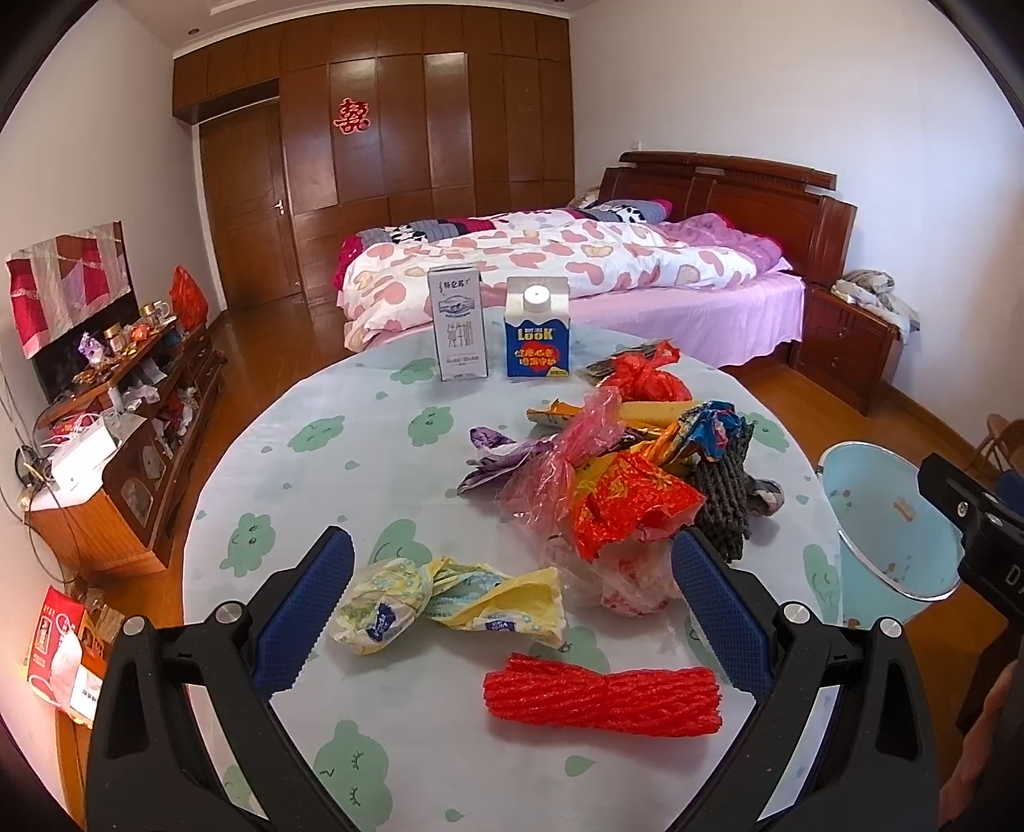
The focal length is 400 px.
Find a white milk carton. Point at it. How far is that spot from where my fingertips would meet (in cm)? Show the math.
Where the fingertips would meet: at (511, 523), depth ≈ 13.1 cm
White milk carton: at (458, 333), depth ≈ 42.8 cm
Ahead = object depth − fingertip depth = 42.8 − 13.1 = 29.7 cm
Right of the fingertips ≈ -5.9 cm
Down from the fingertips ≈ -13.1 cm
Straight-line distance = √(ahead² + right² + down²) = √(29.7² + (-5.9)² + (-13.1)²) = 33.0 cm
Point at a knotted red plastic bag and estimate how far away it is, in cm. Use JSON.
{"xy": [644, 378], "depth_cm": 37.0}
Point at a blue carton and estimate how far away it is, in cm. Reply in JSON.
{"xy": [536, 336], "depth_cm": 43.3}
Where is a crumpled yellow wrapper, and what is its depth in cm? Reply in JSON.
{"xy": [448, 599], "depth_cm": 19.7}
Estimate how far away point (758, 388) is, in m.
1.544
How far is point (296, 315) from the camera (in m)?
2.772
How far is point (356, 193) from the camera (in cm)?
269.1
